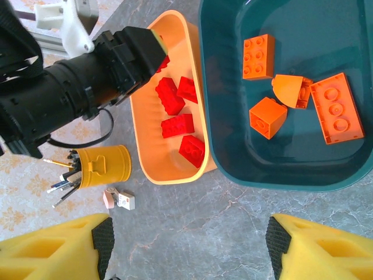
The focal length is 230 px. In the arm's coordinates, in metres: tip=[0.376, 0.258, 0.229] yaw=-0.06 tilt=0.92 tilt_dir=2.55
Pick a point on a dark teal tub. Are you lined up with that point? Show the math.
Dark teal tub: at (233, 122)
Going straight down, the gripper lands at: (333, 170)
Error right in the picture ≈ -0.114 m
Error up in the picture ≈ 0.048 m
Picture right, in the arm's axes = (cos(yaw), sin(yaw)) = (cos(-0.06), sin(-0.06)) = (0.998, -0.060)
Picture up, in the arm's axes = (-sin(yaw), cos(yaw)) = (0.060, 0.998)
Move = error right × picture right + error up × picture up = -0.114 × (0.998, -0.060) + 0.048 × (0.060, 0.998) = (-0.111, 0.055) m
Target = tip + move = (0.376, 0.258) + (-0.111, 0.055) = (0.265, 0.313) m
Length of the move = √((-0.111)² + 0.055²) = 0.124 m
Lined up (within 0.02 m)? 0.124 ≥ 0.02, so no
